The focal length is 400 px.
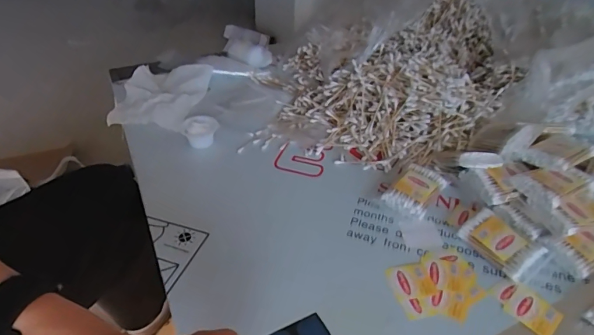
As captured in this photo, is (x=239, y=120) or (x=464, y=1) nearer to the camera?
(x=239, y=120)

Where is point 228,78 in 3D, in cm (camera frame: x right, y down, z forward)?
(-12.8, -16.7, 75.7)

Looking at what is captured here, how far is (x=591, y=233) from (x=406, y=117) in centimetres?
25.7

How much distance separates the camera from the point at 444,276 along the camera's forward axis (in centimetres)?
41.4

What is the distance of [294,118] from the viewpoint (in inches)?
24.89

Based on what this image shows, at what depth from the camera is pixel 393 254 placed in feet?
1.460

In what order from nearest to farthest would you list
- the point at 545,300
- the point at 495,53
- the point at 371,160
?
the point at 545,300, the point at 371,160, the point at 495,53

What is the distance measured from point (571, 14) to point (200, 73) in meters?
0.646

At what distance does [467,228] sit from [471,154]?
3.83 inches

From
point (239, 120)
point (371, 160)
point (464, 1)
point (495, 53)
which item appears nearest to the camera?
point (371, 160)

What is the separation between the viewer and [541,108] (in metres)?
0.581

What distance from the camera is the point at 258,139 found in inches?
23.45

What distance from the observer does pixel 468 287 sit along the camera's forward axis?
0.408m

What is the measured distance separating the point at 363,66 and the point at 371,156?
0.518 ft

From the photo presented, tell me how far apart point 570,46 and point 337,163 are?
33.7cm

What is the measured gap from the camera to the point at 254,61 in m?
0.765

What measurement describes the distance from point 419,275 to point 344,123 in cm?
25.3

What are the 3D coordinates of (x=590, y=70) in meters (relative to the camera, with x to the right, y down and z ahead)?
(0.413, -0.136, 0.561)

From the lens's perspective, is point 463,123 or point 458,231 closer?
point 458,231

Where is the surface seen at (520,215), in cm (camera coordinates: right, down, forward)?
(26.0, 5.6, 46.6)

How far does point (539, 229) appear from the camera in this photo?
44.5 centimetres

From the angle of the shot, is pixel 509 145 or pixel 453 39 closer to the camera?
pixel 509 145

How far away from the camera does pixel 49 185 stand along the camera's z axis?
0.484 metres
